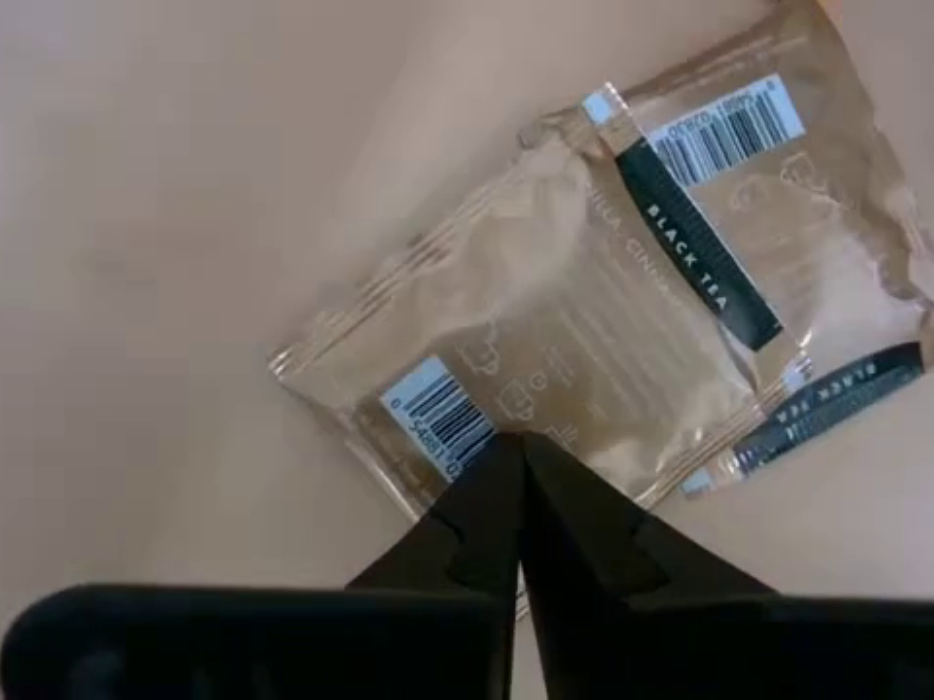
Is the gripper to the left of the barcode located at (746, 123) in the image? Yes
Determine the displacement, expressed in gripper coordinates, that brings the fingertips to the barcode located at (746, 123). Right 4.0 cm, then up 5.6 cm, then forward 1.4 cm
